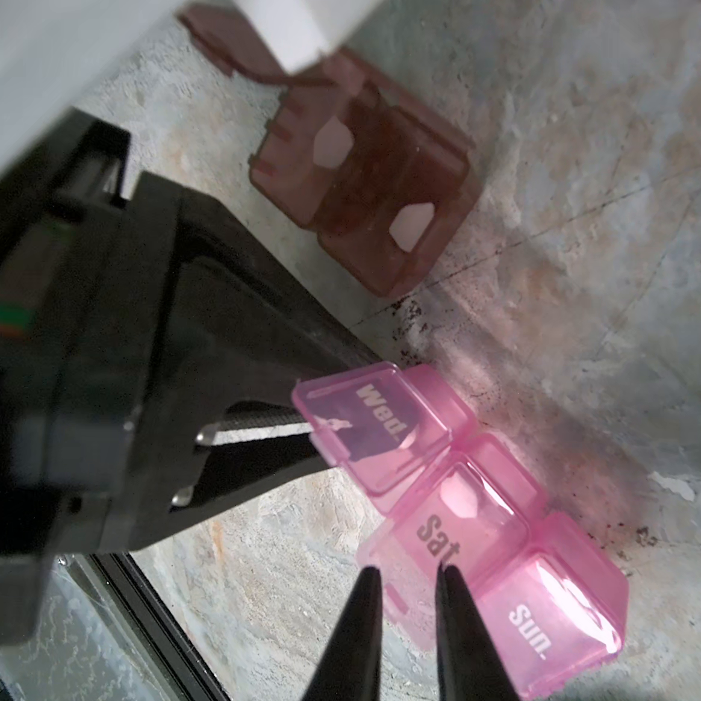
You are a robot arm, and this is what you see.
(1) How much further along its pointing direction must the tool tip go to reach the level of the pink three-cell pillbox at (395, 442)? In metres, please. Round it.
Solution: Approximately 0.02 metres.
(2) aligned with the pink three-cell pillbox within 0.043 metres?
Solution: yes
